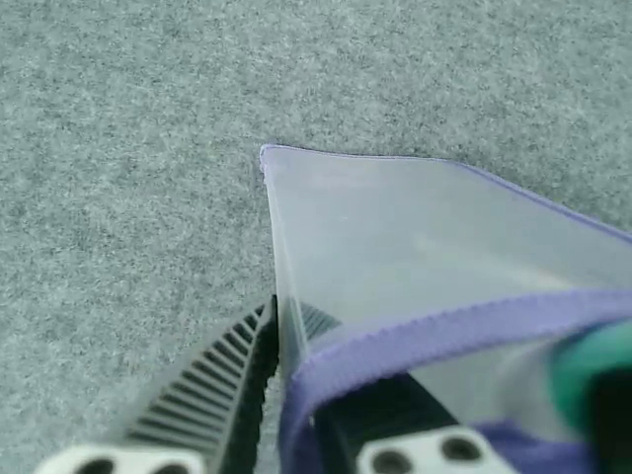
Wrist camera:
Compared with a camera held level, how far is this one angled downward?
77 deg.
